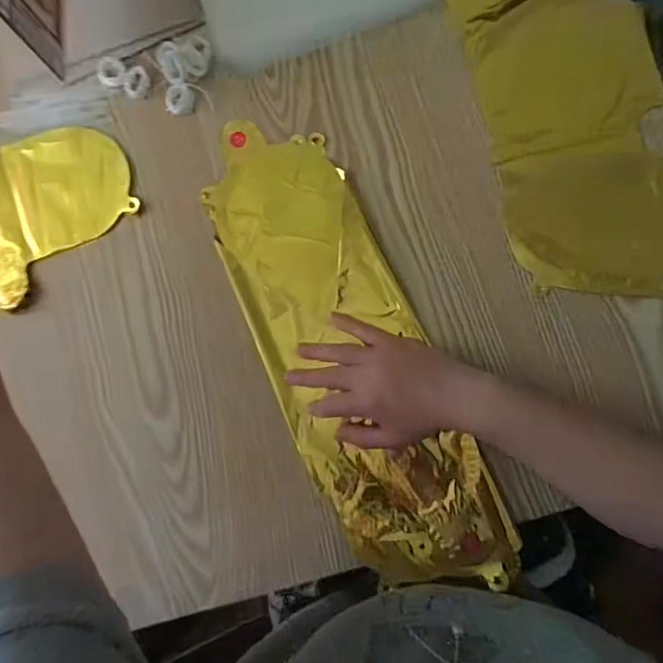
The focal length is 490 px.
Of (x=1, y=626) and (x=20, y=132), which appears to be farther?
(x=20, y=132)

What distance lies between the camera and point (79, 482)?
16.94 inches

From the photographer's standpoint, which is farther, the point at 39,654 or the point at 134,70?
the point at 134,70

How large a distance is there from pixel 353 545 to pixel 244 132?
14.76 inches

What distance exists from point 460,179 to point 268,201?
170 mm

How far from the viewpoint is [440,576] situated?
39.1 cm

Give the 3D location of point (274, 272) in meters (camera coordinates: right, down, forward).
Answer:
(-0.050, -0.051, 0.432)

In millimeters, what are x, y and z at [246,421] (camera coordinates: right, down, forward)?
(-75, 78, 432)

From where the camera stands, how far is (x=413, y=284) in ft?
1.402

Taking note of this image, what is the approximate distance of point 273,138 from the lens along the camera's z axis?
45.2 cm

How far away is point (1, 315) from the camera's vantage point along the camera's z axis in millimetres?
444

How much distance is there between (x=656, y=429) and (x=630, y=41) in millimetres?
325

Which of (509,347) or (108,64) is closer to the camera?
(509,347)

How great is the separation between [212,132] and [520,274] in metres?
0.304

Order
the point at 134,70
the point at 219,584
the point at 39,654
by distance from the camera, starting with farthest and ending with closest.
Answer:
1. the point at 134,70
2. the point at 219,584
3. the point at 39,654

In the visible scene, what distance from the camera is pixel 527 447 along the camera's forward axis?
1.290 ft

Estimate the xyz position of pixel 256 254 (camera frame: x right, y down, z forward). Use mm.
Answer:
(-67, -68, 437)

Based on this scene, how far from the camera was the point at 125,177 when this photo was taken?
458mm

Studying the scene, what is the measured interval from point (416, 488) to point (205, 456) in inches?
7.14

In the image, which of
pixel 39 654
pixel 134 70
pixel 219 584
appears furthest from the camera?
pixel 134 70

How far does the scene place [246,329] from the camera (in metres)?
0.433

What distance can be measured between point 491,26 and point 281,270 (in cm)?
28.5

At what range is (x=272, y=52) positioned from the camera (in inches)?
18.04
